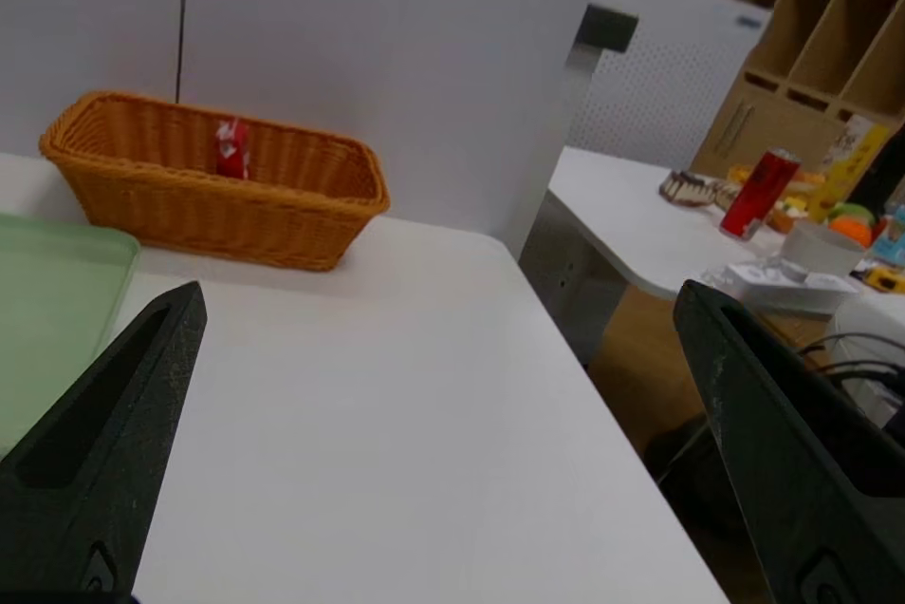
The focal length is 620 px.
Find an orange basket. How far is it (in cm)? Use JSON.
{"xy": [128, 144], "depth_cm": 63.8}
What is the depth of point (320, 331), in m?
0.514
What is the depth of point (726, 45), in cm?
141.9
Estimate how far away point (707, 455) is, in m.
1.434
